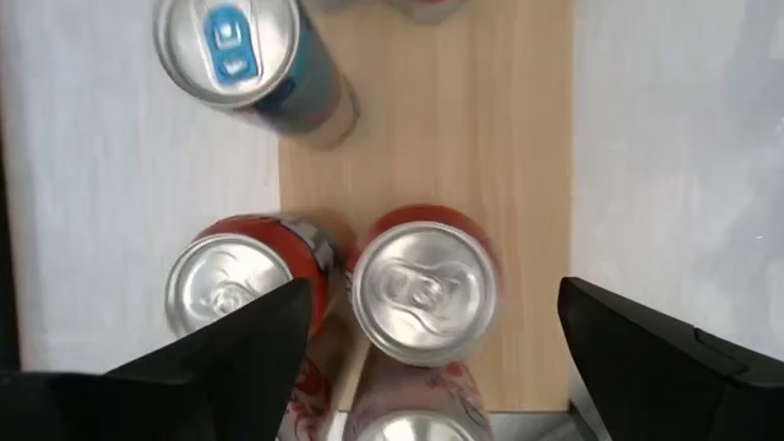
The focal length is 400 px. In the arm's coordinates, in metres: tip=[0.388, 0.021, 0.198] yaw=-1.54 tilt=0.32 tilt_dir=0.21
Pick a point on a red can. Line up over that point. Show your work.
Red can: at (423, 268)
Where the gripper would land: (429, 273)
Offset right in the picture ≈ -0.002 m
Offset up in the picture ≈ 0.002 m
Picture right, in the arm's axes = (cos(yaw), sin(yaw)) = (cos(-1.54), sin(-1.54)) = (0.031, -1.000)
Picture up, in the arm's axes = (-sin(yaw), cos(yaw)) = (1.000, 0.031)
Move = offset right × picture right + offset up × picture up = -0.002 × (0.031, -1.000) + 0.002 × (1.000, 0.031) = (0.002, 0.002) m
Target = tip + move = (0.388, 0.021) + (0.002, 0.002) = (0.390, 0.023) m
Length of the move = √(0.002² + 0.002²) = 0.003 m
Lined up before the move (within 0.02 m)? 0.003 < 0.02, so yes
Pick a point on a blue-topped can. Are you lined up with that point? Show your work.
Blue-topped can: at (243, 54)
Where the gripper would land: (429, 273)
Offset right in the picture ≈ -0.062 m
Offset up in the picture ≈ 0.076 m
Picture right, in the arm's axes = (cos(yaw), sin(yaw)) = (cos(-1.54), sin(-1.54)) = (0.031, -1.000)
Picture up, in the arm's axes = (-sin(yaw), cos(yaw)) = (1.000, 0.031)
Move = offset right × picture right + offset up × picture up = -0.062 × (0.031, -1.000) + 0.076 × (1.000, 0.031) = (0.074, 0.064) m
Target = tip + move = (0.388, 0.021) + (0.074, 0.064) = (0.462, 0.085) m
Length of the move = √(0.074² + 0.064²) = 0.098 m
Lined up (within 0.02 m)? 0.098 ≥ 0.02, so no
